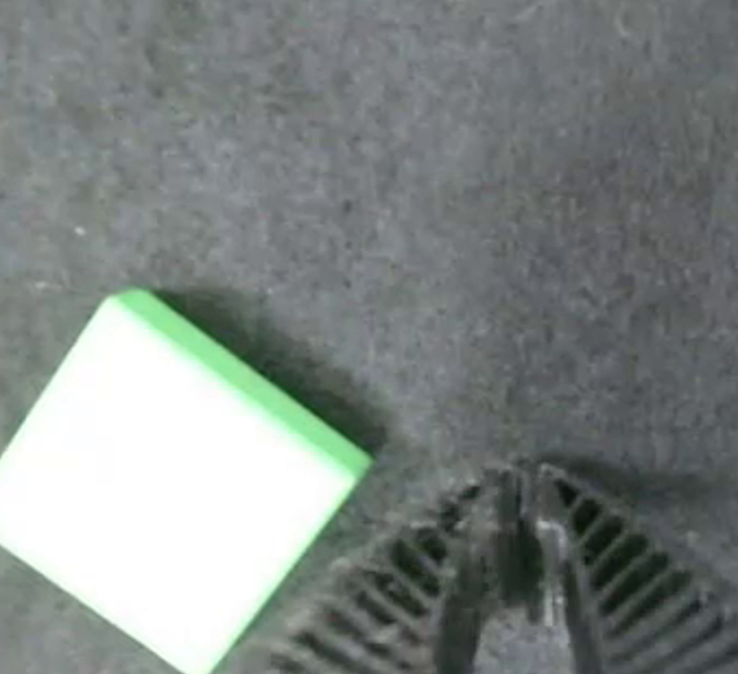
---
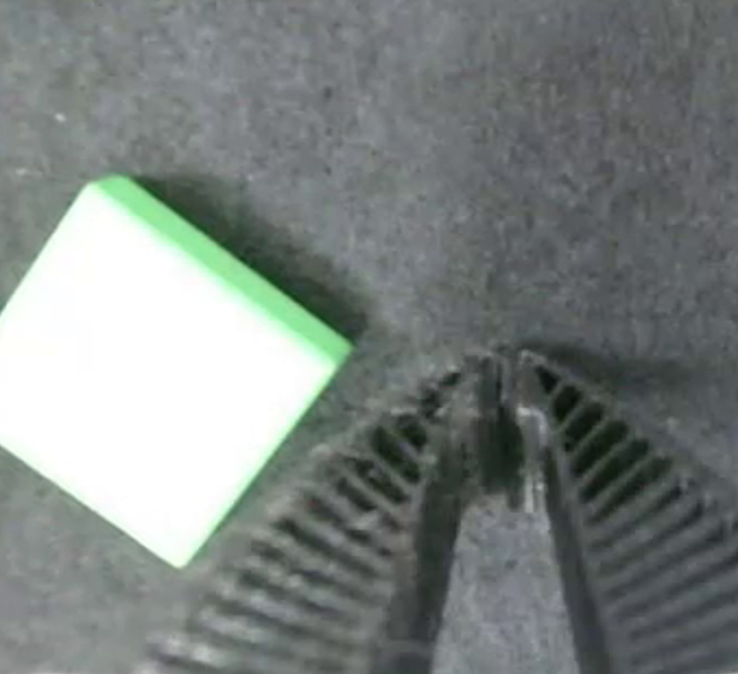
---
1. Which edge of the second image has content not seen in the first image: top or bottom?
bottom
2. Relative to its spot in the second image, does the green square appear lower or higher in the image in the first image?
lower
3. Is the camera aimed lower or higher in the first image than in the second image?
higher
